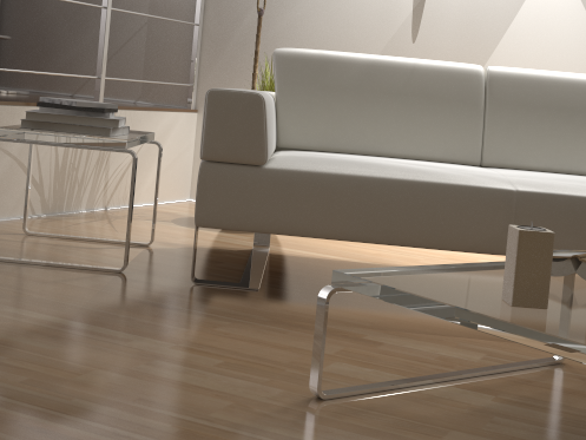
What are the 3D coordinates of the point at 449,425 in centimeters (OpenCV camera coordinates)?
(29, 38, 197)

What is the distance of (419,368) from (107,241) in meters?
1.61

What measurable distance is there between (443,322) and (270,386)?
88 cm

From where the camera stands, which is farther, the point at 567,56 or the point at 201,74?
the point at 201,74

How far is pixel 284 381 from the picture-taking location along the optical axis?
2.15 meters

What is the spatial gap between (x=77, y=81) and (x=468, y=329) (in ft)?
10.5

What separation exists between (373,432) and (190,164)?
3316 mm

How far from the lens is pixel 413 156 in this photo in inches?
136

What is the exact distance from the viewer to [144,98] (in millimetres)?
5195

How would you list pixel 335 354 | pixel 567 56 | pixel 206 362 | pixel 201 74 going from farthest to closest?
pixel 201 74
pixel 567 56
pixel 335 354
pixel 206 362

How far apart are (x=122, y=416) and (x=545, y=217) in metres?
1.47

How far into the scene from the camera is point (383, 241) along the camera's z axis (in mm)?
2891

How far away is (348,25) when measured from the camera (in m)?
4.68

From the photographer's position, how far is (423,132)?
3.45 meters

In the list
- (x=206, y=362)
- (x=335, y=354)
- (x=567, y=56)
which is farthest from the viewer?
(x=567, y=56)

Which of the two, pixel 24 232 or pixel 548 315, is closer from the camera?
pixel 548 315

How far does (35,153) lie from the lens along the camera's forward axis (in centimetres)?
403

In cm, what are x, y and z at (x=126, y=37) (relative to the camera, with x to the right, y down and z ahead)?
(-85, -94, 522)

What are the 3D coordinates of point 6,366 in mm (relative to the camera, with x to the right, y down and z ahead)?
(-565, 285, 2072)

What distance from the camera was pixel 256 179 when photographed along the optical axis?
9.42ft

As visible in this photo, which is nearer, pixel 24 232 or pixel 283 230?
pixel 283 230

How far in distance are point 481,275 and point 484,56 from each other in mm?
2453

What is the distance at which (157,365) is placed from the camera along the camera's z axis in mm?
2183
